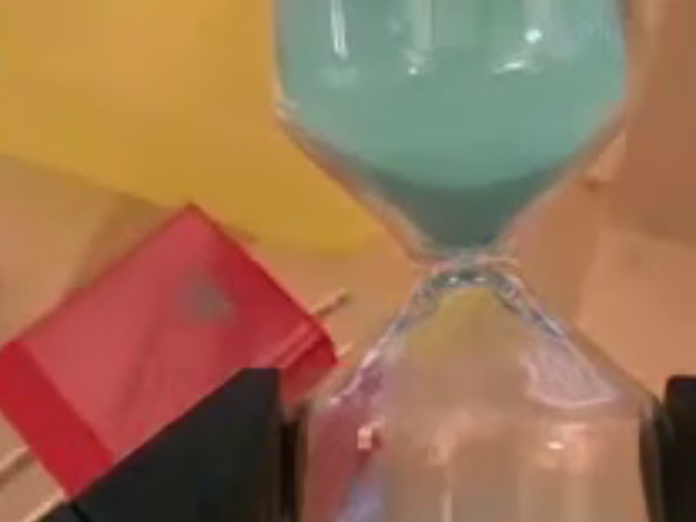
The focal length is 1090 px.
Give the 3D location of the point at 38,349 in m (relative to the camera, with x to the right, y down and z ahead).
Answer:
(-0.060, 0.017, 0.211)

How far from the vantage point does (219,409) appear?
0.313 feet

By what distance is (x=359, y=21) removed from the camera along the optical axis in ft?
0.31

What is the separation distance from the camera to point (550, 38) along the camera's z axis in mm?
93

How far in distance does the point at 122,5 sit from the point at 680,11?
18.5cm

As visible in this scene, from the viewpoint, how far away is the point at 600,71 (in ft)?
0.32

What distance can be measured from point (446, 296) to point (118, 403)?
0.395 feet

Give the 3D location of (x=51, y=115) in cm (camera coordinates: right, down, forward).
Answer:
(-8.2, -4.0, 30.0)

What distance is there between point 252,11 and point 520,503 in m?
0.29

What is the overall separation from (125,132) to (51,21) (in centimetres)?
10.1

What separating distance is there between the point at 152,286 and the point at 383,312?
0.311 feet

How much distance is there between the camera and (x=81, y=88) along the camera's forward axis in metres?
0.28

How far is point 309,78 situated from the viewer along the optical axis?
98 mm

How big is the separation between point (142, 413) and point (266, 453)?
118 mm

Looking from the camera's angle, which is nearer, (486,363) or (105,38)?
(486,363)

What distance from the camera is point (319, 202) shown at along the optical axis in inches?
11.30

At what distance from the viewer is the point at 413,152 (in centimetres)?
9.4

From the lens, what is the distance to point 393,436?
0.09 m

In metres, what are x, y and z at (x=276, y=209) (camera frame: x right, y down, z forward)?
(-0.020, -0.014, 0.298)
